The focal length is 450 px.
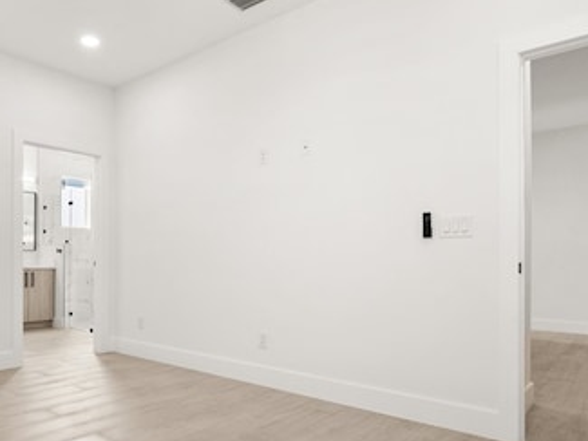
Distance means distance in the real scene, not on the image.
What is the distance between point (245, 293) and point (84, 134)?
8.33ft

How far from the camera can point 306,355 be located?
3371mm

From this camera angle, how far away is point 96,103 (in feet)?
15.8

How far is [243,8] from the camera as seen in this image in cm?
366

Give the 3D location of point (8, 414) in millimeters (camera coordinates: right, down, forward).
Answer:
(-1852, 1257, 2522)

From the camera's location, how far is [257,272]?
12.2 ft

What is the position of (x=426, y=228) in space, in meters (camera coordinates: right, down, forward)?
(0.77, 0.07, 2.97)

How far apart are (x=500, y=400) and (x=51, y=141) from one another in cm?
433

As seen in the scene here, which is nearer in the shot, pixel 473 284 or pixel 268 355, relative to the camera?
pixel 473 284

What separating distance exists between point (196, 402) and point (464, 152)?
7.76ft

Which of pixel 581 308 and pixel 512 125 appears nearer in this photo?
pixel 512 125

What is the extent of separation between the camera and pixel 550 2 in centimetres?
278

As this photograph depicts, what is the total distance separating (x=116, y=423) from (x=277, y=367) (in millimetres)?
1375

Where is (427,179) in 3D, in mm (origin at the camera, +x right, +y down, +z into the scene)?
(784, -230, 3026)

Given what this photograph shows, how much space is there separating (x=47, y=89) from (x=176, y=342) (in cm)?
286

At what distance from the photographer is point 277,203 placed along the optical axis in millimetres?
3664

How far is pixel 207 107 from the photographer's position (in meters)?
4.22

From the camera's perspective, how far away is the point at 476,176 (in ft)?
9.42

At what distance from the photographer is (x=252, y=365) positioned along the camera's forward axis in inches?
143

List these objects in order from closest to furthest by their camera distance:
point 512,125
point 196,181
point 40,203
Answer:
point 512,125
point 196,181
point 40,203

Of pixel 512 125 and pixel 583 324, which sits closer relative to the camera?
pixel 512 125

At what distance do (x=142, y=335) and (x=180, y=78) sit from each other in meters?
2.65

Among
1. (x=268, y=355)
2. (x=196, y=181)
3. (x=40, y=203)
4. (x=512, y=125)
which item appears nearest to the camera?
(x=512, y=125)
